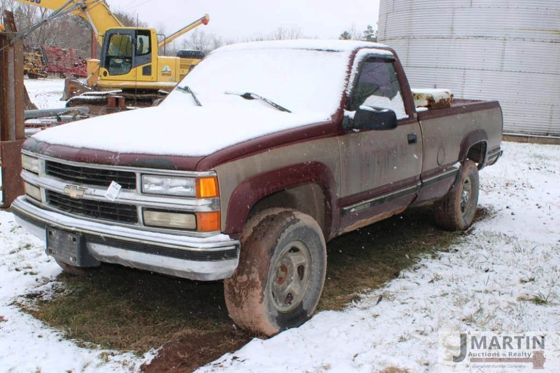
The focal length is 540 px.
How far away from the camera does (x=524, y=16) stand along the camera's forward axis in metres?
13.4

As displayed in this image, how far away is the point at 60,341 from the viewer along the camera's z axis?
3416 mm

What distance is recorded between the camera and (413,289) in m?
4.32

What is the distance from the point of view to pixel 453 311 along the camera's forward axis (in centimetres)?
388

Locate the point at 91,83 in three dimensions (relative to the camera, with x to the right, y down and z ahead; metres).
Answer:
(-7.54, -4.09, 21.47)

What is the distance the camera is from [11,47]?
6590 mm

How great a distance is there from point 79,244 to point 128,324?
2.25 feet

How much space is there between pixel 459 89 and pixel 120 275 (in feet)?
38.9

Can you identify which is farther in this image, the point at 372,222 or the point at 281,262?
the point at 372,222

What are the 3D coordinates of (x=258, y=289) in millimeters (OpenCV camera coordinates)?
(-131, 623, 3252)

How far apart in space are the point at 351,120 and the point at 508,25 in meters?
11.4

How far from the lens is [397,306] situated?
397cm

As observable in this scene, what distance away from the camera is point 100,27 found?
16.6 meters

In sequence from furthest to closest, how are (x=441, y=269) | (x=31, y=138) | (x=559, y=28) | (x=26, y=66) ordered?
1. (x=26, y=66)
2. (x=559, y=28)
3. (x=441, y=269)
4. (x=31, y=138)

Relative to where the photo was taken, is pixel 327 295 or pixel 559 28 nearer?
pixel 327 295

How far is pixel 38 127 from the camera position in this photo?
412 inches

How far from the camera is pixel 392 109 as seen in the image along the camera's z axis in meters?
4.69

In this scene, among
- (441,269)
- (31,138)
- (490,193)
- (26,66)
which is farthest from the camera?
(26,66)

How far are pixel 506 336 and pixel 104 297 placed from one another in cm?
287

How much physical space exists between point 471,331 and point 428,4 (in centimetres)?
1258

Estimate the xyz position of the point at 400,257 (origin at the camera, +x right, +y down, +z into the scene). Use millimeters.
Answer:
(1159, 684, 5195)

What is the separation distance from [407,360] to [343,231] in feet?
4.04
